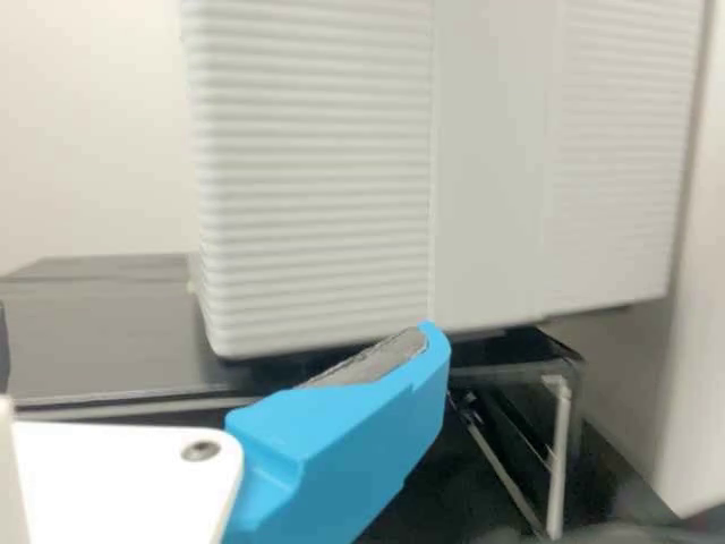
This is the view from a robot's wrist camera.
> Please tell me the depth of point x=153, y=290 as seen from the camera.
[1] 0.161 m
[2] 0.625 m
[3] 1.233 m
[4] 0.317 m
2
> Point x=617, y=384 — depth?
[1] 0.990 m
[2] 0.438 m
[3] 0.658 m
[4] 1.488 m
2
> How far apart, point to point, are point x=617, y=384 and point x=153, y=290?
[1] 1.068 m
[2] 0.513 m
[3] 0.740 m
2
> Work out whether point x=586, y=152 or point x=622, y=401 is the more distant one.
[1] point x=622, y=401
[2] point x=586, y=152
1
